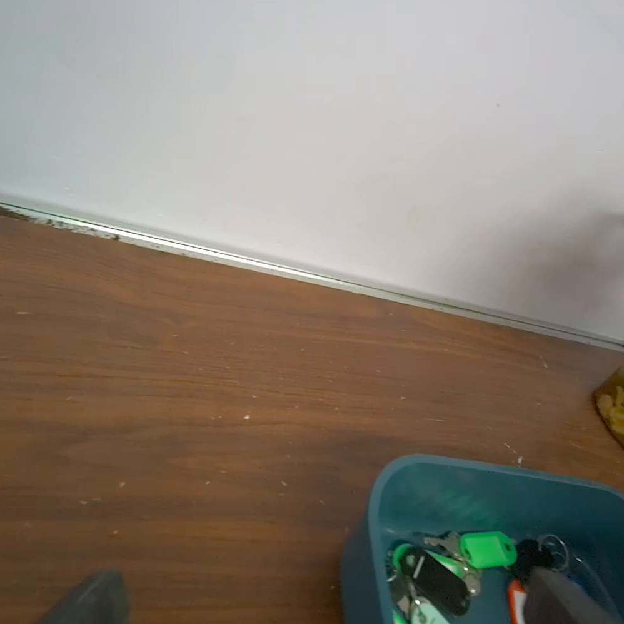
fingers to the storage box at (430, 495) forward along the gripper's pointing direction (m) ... 0.142
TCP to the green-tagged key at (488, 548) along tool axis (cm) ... 14.3
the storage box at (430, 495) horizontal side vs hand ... right
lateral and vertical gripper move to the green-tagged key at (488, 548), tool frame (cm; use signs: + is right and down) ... (12.3, 17.1)
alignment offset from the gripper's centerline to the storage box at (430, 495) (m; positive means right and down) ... (0.075, 0.123)
